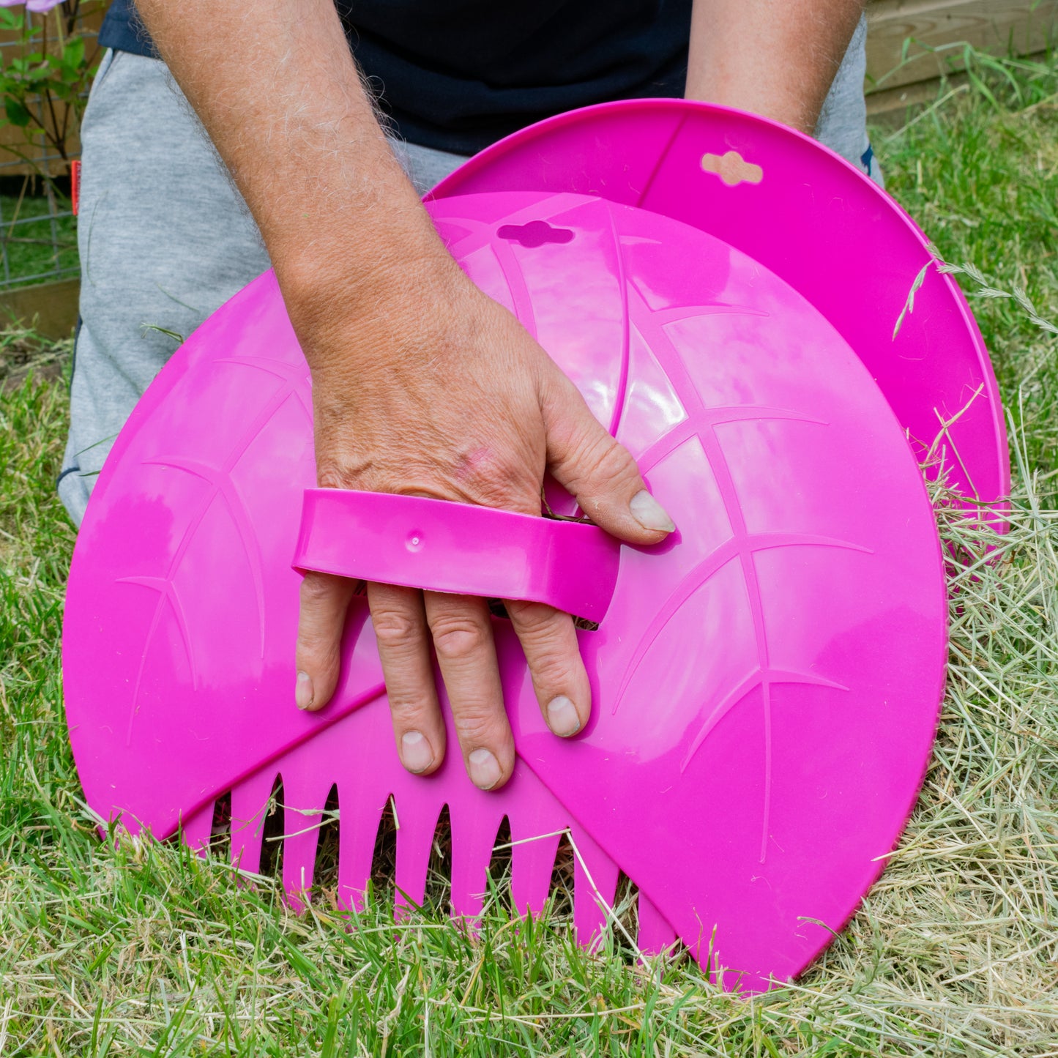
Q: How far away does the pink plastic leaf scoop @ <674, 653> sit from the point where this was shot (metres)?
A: ~0.55 m
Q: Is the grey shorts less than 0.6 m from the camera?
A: no
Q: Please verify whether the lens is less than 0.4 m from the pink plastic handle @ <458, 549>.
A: no
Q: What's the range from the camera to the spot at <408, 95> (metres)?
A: ~0.81 m
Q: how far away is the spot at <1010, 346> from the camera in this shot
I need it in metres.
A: ~0.91 m
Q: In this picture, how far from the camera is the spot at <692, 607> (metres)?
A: ~0.55 m
